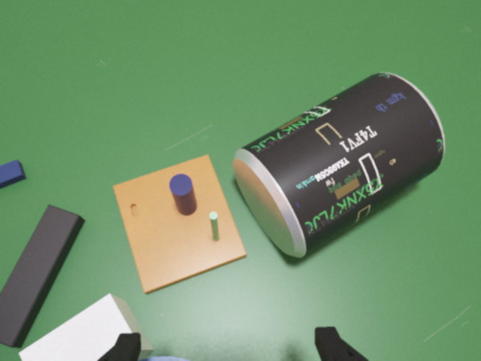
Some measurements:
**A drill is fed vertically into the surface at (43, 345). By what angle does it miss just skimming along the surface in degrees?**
around 90°

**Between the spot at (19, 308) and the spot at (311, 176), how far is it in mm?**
around 188 millimetres

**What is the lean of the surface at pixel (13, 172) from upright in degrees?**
around 89°

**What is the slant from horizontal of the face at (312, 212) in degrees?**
around 39°

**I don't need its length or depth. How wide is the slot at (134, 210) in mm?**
around 4 millimetres

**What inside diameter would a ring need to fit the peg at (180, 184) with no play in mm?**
around 14 millimetres

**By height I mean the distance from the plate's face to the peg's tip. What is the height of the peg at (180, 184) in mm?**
around 40 millimetres

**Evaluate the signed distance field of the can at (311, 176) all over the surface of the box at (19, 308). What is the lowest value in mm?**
around 103 millimetres

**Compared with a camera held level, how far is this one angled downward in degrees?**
around 68°

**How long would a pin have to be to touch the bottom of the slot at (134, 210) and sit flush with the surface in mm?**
around 4 millimetres

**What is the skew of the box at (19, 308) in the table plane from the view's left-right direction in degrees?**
around 71°

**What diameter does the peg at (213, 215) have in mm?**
around 4 millimetres

